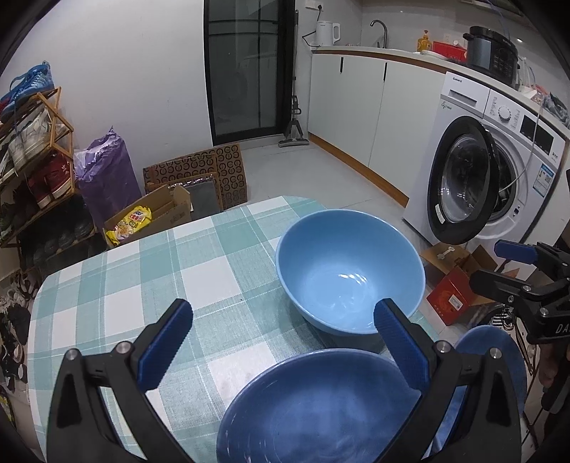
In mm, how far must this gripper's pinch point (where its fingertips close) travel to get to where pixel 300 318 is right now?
152

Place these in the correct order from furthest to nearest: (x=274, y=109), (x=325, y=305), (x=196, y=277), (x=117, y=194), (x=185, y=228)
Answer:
(x=274, y=109) > (x=117, y=194) > (x=185, y=228) > (x=196, y=277) > (x=325, y=305)

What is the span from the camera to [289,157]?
1.62 m

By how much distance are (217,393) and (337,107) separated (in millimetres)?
1686

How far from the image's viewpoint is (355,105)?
121.0cm

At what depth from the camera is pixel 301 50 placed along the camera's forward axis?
1.26m

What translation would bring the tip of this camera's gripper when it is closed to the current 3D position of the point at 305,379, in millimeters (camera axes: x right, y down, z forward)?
(19, 87, 27)

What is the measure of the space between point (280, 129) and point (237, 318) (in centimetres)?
180.1

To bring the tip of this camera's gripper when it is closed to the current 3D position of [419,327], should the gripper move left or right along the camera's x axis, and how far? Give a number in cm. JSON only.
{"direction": "right", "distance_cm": 5.8}

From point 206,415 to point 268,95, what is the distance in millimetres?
1882

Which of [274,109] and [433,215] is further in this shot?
[274,109]

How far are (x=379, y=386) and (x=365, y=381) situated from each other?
1.5 cm

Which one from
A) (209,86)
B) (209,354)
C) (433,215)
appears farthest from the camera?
(209,86)

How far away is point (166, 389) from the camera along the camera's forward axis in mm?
183

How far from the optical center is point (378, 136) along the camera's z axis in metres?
1.15

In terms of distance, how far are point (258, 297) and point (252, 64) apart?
5.553 ft

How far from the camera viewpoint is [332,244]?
0.29 meters

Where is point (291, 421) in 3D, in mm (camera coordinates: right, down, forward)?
(8, 180, 157)

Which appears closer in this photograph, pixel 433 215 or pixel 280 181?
pixel 433 215

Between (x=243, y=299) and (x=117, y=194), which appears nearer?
(x=243, y=299)

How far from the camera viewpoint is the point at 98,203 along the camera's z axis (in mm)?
564

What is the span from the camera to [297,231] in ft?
0.85

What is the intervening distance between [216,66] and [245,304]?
5.356ft

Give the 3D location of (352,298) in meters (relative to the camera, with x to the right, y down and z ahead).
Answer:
(0.093, 0.083, 0.277)

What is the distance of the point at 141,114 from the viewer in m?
0.69

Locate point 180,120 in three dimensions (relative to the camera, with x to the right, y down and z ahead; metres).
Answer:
(-0.461, -0.519, 0.802)

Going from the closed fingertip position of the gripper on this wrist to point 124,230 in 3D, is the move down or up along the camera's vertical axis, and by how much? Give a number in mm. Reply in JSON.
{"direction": "up", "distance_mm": 56}
